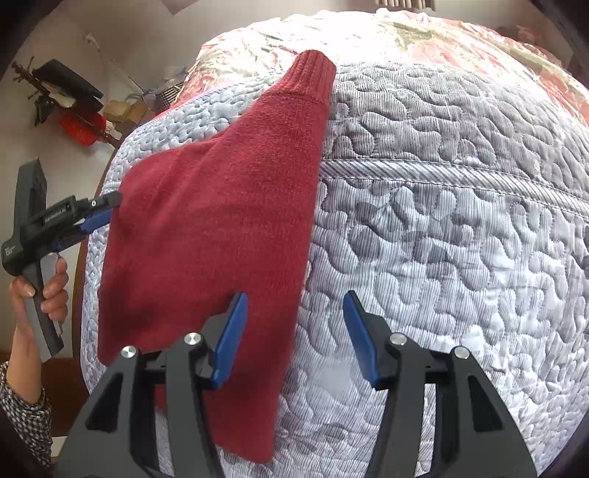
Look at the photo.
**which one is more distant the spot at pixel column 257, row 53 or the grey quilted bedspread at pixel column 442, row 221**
the spot at pixel column 257, row 53

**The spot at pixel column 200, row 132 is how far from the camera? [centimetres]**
21.0 cm

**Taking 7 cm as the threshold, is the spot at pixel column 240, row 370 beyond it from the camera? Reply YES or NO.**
YES

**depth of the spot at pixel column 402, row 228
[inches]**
5.7 in

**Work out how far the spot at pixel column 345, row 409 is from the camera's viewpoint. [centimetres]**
13.0 cm

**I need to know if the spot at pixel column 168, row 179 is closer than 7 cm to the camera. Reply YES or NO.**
NO

